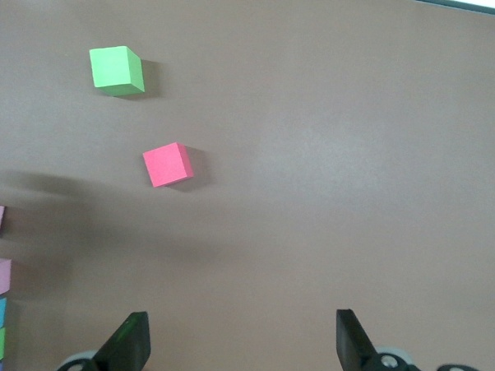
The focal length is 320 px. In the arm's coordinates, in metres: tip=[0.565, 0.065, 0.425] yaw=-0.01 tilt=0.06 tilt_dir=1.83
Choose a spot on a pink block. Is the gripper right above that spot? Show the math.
Pink block: at (167, 162)
Spot straight below the gripper: (260, 216)
Error right in the picture ≈ -0.153 m
Error up in the picture ≈ 0.099 m
Picture right, in the arm's axes = (cos(yaw), sin(yaw)) = (cos(-0.01), sin(-0.01)) = (1.000, -0.010)
Picture up, in the arm's axes = (-sin(yaw), cos(yaw)) = (0.010, 1.000)
Move = error right · picture right + error up · picture up = -0.153 · (1.000, -0.010) + 0.099 · (0.010, 1.000) = (-0.152, 0.101) m
Target = tip + move = (0.565, 0.065) + (-0.152, 0.101) = (0.413, 0.166) m
Distance to move = √((-0.152)² + 0.101²) = 0.182 m
Lined up (within 0.02 m)? 0.182 ≥ 0.02, so no
